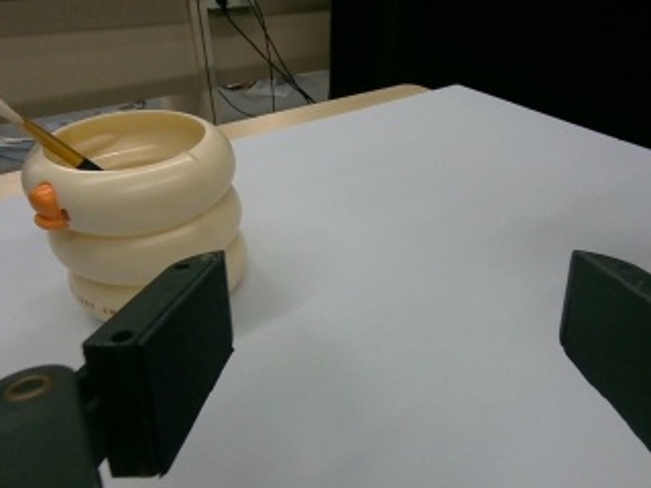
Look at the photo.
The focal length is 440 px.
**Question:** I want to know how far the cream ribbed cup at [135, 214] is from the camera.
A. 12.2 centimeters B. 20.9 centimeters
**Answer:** B.

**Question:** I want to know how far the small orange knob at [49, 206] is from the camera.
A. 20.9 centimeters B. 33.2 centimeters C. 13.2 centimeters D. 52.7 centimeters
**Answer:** A.

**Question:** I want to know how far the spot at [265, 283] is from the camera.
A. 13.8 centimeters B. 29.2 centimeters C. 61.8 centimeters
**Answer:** B.

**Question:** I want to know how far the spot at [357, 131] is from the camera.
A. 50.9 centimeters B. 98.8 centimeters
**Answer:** A.

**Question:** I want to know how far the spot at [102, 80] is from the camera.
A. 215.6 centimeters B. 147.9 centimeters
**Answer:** B.

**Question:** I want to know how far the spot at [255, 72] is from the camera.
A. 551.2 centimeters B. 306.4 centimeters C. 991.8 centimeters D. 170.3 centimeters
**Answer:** D.

